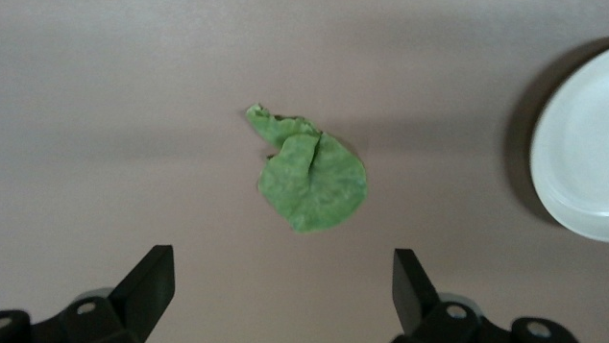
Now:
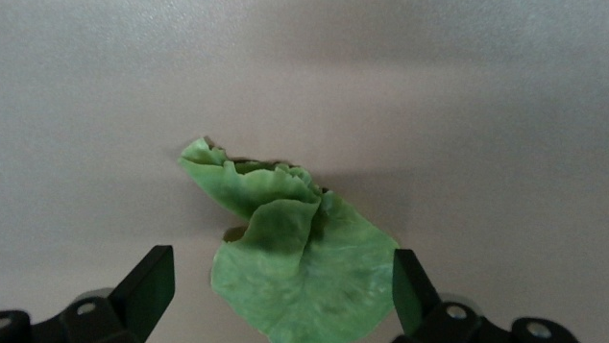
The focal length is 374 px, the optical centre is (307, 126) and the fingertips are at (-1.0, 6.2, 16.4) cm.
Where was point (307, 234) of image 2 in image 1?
[312, 155]
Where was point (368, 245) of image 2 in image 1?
[346, 164]
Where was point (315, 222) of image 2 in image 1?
[316, 149]
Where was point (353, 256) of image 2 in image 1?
[337, 170]
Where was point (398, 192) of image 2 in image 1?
[361, 134]
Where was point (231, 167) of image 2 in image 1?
[272, 118]
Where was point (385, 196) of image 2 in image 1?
[355, 136]
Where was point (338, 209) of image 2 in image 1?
[329, 143]
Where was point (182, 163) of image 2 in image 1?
[246, 117]
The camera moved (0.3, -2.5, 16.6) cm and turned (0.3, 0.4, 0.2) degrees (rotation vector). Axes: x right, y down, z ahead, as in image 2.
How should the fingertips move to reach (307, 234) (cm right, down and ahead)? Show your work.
Same point in image 1: (312, 155)
Lens distortion: small
Corrected for the turn = (312, 155) rotated by (-0.3, -0.4, -0.2) degrees = (309, 157)
Parallax in y = 157 - 234 = -77 px
Pixels from centre = 157 - 126 = 31 px
Depth = (focal length * move down - pixels from centre * move ahead) / parallax = (374 * (-2.5) - 31 * 16.6) / (-77) = (-935 - 514.6) / (-77) = -1449.6 / (-77) = 18.8 cm
Right of the camera = (x - centre x) * depth / focal length = (307 - 307) * 18.8 / 374 = 0.0 cm
Down from the camera = (y - centre y) * depth / focal length = (234 - 126) * 18.8 / 374 = 5.4 cm
From the fingertips = (right, down, depth) - fingertips = (0.0, 5.4, 18.8) - (-1.0, 6.2, 16.4) = (1.0, -0.8, 2.4) cm
Would closing now pinch that exact spot? no
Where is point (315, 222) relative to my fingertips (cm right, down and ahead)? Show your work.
Same point in image 1: (316, 149)
Lens distortion: small
Corrected for the turn = (316, 149) rotated by (-0.3, -0.4, -0.2) degrees = (313, 151)
Parallax in y = 151 - 222 = -71 px
Pixels from centre = 151 - 126 = 25 px
Depth = (focal length * move down - pixels from centre * move ahead) / parallax = (374 * (-2.5) - 25 * 16.6) / (-71) = (-935 - 415) / (-71) = -1350 / (-71) = 19.0 cm
Right of the camera = (x - centre x) * depth / focal length = (315 - 307) * 19.0 / 374 = 0.4 cm
Down from the camera = (y - centre y) * depth / focal length = (222 - 126) * 19.0 / 374 = 4.9 cm
From the fingertips = (right, down, depth) - fingertips = (0.4, 4.9, 19.0) - (-1.0, 6.2, 16.4) = (1.4, -1.3, 2.6) cm
Would closing now pinch that exact spot? no
